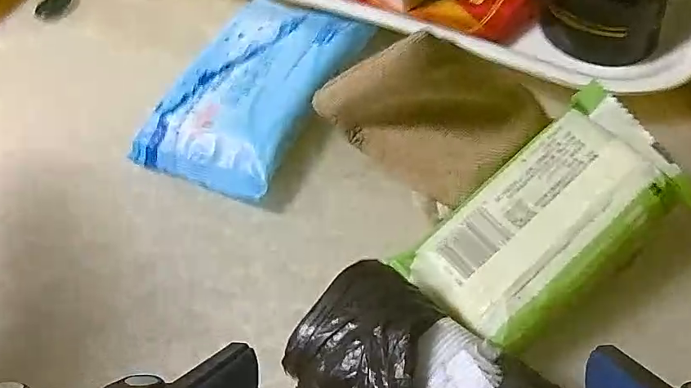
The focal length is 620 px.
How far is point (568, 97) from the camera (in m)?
0.28
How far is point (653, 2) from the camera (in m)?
0.27
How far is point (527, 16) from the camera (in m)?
0.31
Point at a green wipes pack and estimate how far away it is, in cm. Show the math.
Position in the image: (566, 211)
Edge pixels: (497, 173), (595, 281)
Size in pixels = √((595 - 497)² + (281 - 173)²) = 146 px
Physical size ≈ 5.1 cm
Distance = focal length × physical size / size in pixels = 620 × 5.1 / 146 = 21.7 cm
